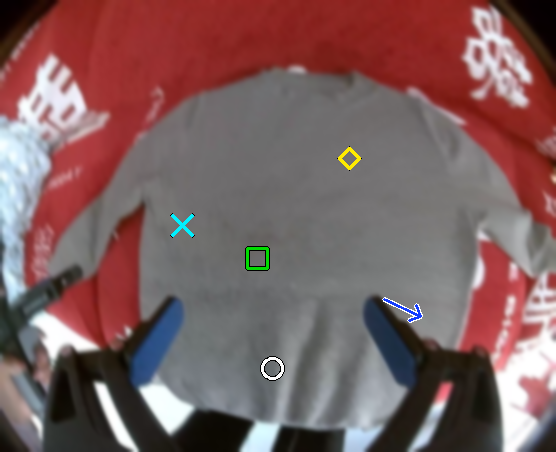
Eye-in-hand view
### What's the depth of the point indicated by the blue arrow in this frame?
6.7 in

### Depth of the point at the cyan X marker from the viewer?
8.6 in

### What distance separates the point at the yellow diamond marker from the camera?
8.0 in

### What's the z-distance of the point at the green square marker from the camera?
7.9 in

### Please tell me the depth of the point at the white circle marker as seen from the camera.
7.5 in

